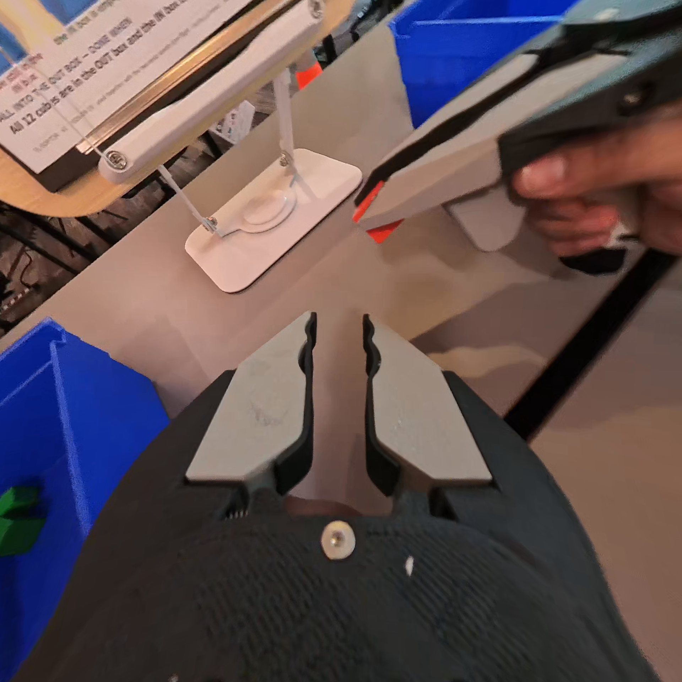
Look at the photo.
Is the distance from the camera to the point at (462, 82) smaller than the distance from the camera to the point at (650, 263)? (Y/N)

N.

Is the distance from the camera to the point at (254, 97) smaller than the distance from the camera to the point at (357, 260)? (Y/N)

N.

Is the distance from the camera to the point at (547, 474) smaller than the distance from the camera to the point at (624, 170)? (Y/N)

Y.

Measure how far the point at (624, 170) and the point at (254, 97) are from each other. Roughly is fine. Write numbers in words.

Three hundred forty-eight centimetres.

